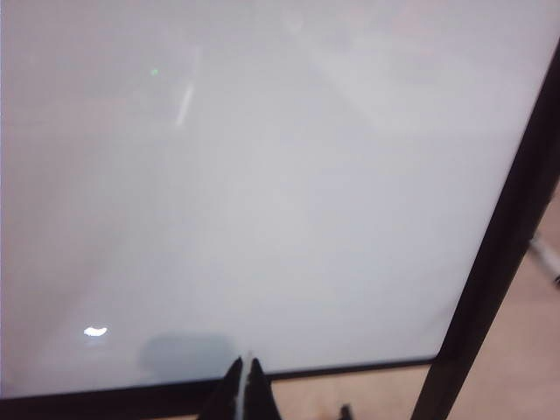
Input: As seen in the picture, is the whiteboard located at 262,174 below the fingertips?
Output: no
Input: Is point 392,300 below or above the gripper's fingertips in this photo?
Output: above
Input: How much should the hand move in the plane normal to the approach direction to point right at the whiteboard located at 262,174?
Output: left 1 centimeter / down 5 centimeters
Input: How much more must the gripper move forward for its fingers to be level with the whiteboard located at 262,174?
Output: 21 centimeters
